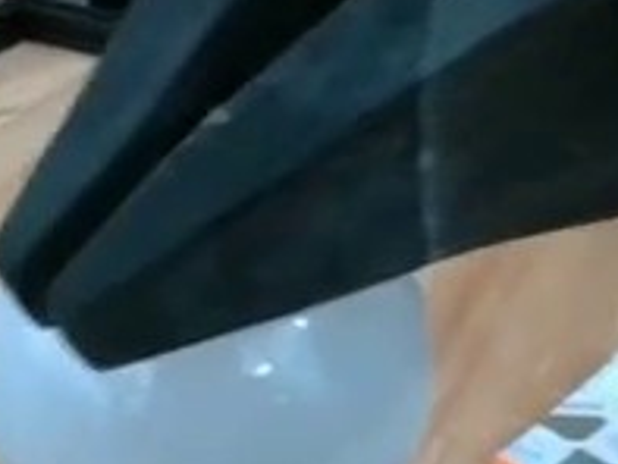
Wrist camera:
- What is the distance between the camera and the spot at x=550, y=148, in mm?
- 113 mm
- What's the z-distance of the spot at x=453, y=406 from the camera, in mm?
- 331 mm
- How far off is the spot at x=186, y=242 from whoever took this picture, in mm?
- 100 mm
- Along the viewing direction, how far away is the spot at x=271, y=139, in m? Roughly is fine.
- 0.10 m
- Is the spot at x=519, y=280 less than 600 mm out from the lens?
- Yes
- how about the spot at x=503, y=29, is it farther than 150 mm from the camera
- No
